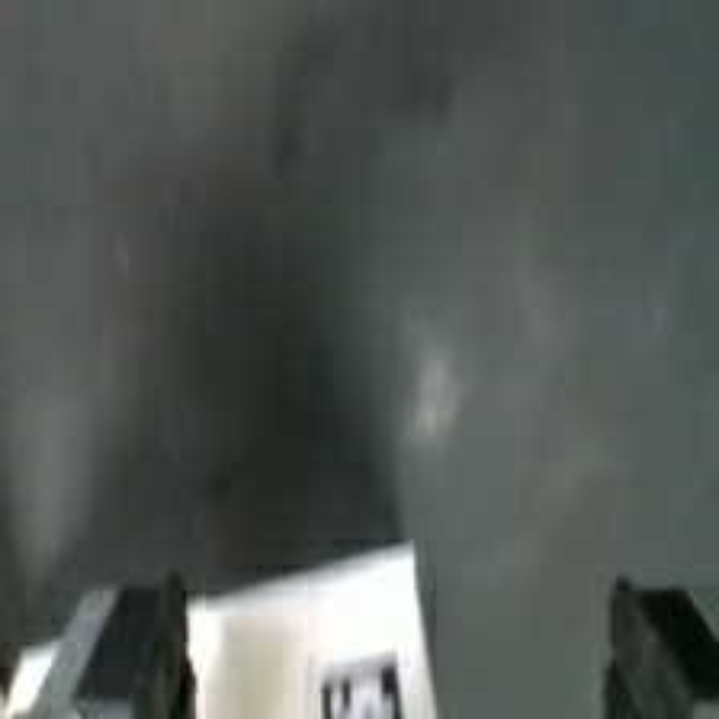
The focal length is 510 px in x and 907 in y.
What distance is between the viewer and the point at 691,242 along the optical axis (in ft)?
0.446

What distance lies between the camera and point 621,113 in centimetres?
12.4

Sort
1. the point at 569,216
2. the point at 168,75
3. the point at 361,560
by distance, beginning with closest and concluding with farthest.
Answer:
the point at 168,75, the point at 569,216, the point at 361,560

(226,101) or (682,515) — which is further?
(682,515)

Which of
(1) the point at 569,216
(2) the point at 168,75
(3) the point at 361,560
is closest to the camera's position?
(2) the point at 168,75

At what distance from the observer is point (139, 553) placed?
5.51 inches

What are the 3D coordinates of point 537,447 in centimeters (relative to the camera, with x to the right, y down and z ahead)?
(5.0, 1.5, 14.8)

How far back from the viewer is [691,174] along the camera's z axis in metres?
0.131

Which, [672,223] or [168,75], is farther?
[672,223]

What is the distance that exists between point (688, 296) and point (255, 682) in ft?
0.443

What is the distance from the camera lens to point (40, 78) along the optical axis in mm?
105

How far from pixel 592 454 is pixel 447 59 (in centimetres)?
8.1

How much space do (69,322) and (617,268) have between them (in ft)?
0.453

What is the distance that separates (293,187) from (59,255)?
5.4 centimetres

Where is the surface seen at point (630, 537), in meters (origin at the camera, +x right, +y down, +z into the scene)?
(0.085, 0.033, 0.162)

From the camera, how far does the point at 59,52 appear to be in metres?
0.105

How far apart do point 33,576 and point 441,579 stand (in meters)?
0.115

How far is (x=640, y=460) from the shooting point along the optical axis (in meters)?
0.154

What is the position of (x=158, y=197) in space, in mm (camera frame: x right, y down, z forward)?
(-47, -20, 115)

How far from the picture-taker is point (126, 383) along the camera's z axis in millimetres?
126

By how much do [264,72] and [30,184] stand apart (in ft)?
0.174

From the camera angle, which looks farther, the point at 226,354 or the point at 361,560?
the point at 361,560

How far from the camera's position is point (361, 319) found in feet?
0.425
